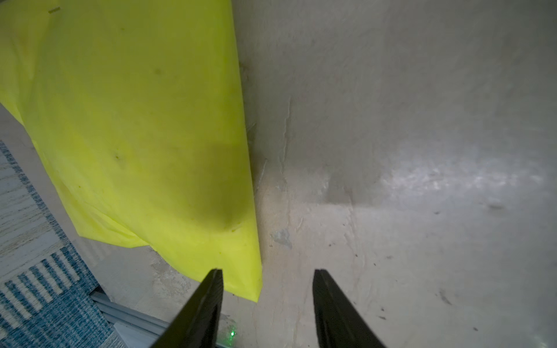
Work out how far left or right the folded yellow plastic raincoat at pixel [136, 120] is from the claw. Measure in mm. Maybe 72 mm to the left.
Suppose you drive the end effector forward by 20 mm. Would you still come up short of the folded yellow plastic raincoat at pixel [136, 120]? yes
